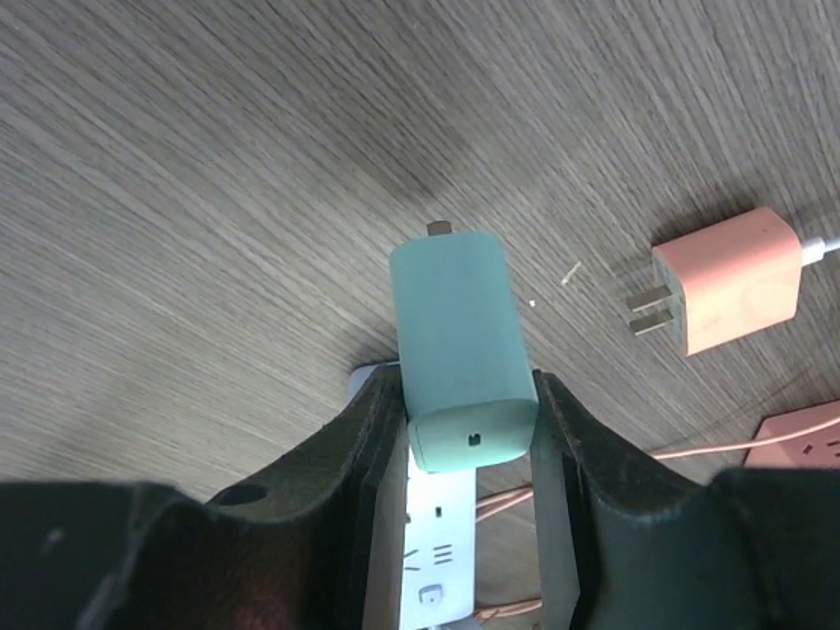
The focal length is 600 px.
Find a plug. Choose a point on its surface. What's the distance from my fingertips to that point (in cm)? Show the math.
Where the fingertips would meet: pixel (471, 381), depth ≈ 14.9 cm
Plug: pixel (730, 275), depth ≈ 19.5 cm
Forward = object depth - fingertip depth = 19.5 - 14.9 = 4.6 cm
Right of the fingertips ≈ 8.4 cm
Down from the fingertips ≈ -2.9 cm
Straight-line distance = sqrt(forward^2 + right^2 + down^2) = sqrt(4.6^2 + 8.4^2 + (-2.9)^2) = 10.0 cm
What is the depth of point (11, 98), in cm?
13.6
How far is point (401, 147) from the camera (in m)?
0.166
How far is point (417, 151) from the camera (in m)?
0.168
